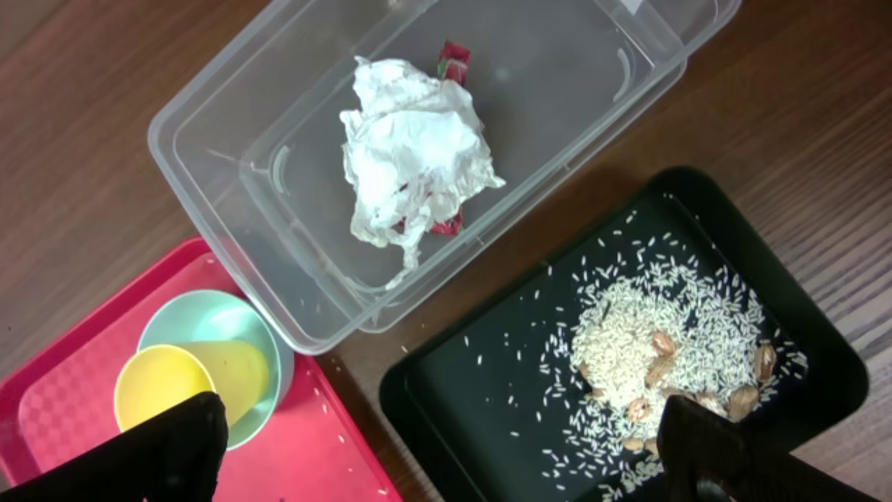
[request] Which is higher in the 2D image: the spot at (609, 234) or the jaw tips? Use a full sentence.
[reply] The spot at (609, 234) is higher in the 2D image.
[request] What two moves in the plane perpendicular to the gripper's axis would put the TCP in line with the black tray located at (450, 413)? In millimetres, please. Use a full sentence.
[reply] The sideways and vertical offset from the gripper's axis to the black tray located at (450, 413) is 6 mm right and 190 mm down.
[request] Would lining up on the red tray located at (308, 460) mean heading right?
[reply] Nope
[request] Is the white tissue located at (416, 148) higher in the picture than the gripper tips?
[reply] Yep.
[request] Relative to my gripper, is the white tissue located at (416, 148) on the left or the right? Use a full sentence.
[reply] To center on the white tissue located at (416, 148), the arm must translate left.
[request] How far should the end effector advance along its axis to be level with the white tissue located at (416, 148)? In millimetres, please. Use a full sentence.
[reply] Projected onto the approach axis, the distance from the fingertips to the white tissue located at (416, 148) comes to 241 mm.
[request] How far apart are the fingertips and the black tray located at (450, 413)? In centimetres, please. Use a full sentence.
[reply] Measured from the fingertips, the black tray located at (450, 413) is 27.1 cm away.
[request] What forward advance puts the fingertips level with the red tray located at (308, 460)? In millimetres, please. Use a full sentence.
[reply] The approach depth from the fingertips to the red tray located at (308, 460) is about 188 mm.
